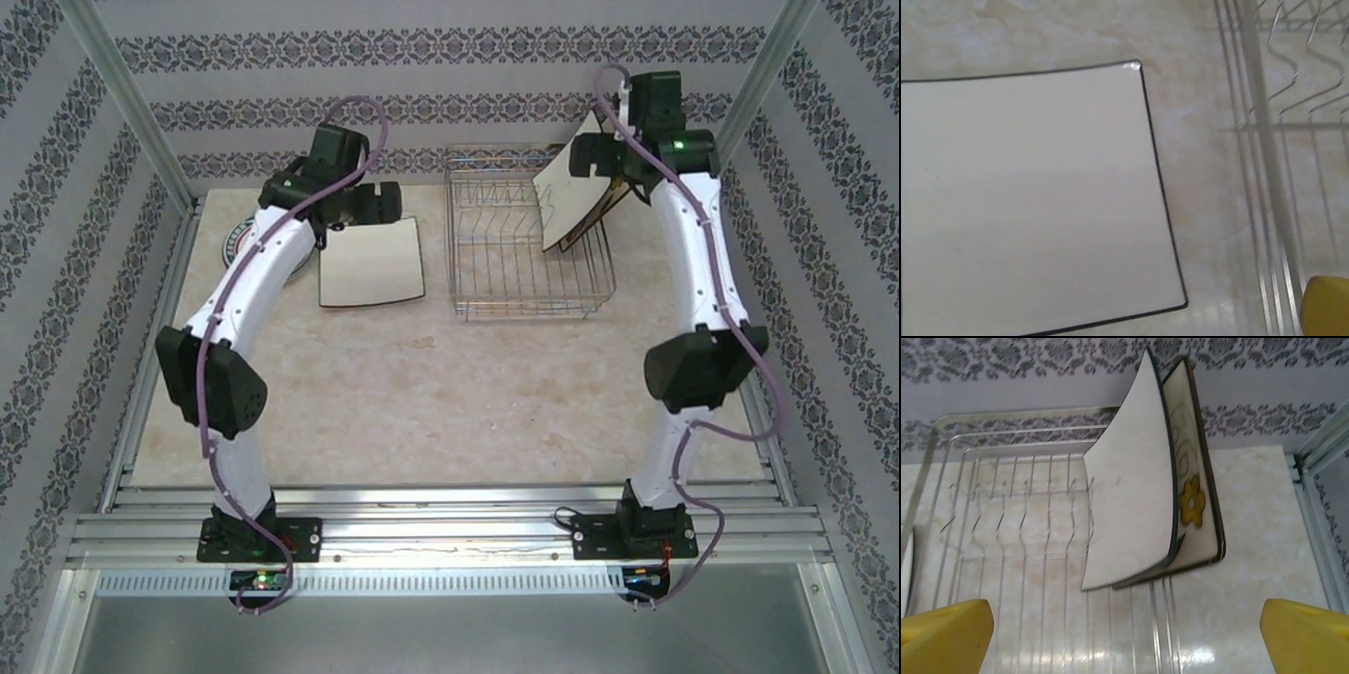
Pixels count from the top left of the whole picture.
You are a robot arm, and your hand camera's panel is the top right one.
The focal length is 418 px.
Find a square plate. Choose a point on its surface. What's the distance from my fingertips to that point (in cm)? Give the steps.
Where the fingertips would meet: at (1096, 294), depth ~ 9.4 cm
Square plate: at (1031, 203), depth ~ 35.2 cm
Forward = object depth - fingertip depth = 35.2 - 9.4 = 25.8 cm
Right of the fingertips ~ -5.2 cm
Down from the fingertips ~ 1.7 cm
Straight-line distance = sqrt(forward**2 + right**2 + down**2) = sqrt(25.8**2 + (-5.2)**2 + 1.7**2) = 26.4 cm
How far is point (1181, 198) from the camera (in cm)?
36.8
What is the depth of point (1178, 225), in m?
0.361
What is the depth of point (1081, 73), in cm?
39.0
